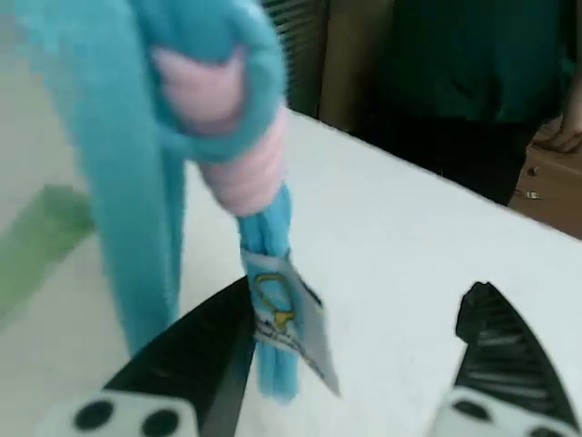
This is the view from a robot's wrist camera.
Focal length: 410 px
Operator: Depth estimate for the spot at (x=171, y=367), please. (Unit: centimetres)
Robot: 8.9 centimetres
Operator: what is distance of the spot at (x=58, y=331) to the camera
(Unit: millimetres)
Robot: 231 millimetres
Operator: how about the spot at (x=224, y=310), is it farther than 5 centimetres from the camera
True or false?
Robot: true
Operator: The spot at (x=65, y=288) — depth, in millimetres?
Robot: 252 millimetres
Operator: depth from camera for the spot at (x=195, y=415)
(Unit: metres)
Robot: 0.076 metres
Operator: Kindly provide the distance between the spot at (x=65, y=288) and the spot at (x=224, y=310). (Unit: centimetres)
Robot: 18.7 centimetres
